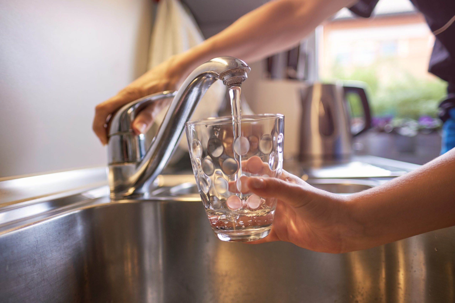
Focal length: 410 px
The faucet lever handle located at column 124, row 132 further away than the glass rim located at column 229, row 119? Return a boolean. true
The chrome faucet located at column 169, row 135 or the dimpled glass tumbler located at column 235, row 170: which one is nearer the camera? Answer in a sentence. In the depth comparison of the chrome faucet located at column 169, row 135 and the dimpled glass tumbler located at column 235, row 170, the closer one is the dimpled glass tumbler.
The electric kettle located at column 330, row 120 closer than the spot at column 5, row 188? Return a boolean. false
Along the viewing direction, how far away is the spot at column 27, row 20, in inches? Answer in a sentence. From the lens, the spot at column 27, row 20 is about 18 in away.
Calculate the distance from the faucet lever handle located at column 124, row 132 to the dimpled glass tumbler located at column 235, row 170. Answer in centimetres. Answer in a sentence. The actual distance between the faucet lever handle located at column 124, row 132 and the dimpled glass tumbler located at column 235, row 170 is close to 19 cm.
